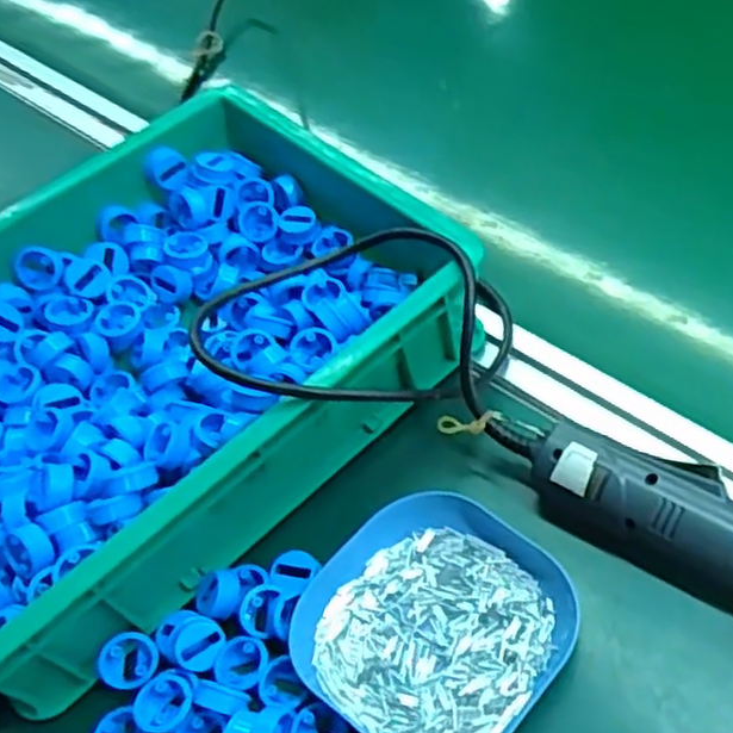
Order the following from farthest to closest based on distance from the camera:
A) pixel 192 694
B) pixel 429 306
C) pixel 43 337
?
pixel 43 337 → pixel 429 306 → pixel 192 694

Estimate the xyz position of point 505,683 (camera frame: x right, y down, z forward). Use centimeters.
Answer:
(6.8, 15.4, 39.9)

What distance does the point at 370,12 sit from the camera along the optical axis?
68.31 inches

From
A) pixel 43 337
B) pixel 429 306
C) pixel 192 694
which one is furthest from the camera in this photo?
pixel 43 337

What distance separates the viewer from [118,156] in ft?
1.962

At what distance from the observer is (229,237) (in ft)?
1.961

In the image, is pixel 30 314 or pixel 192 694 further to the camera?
pixel 30 314

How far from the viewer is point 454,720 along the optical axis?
1.298 ft

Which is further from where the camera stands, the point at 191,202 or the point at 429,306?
the point at 191,202

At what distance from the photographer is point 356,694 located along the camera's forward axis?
0.418 meters

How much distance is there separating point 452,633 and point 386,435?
0.133 meters

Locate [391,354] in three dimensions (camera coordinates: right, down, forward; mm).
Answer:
(17, -6, 486)

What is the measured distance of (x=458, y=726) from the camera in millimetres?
393

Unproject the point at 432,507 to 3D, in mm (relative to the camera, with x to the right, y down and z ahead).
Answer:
(38, 78, 466)

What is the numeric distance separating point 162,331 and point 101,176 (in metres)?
0.108

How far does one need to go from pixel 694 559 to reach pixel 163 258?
0.390 metres

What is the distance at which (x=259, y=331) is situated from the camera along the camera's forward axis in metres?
0.529

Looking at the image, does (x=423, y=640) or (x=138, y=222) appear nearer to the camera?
(x=423, y=640)

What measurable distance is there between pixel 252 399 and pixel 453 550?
140 mm

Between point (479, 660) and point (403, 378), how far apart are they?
0.170 metres

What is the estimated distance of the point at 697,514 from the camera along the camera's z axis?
0.397m

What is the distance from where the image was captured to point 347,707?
413 millimetres

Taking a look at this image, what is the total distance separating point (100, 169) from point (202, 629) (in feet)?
1.012
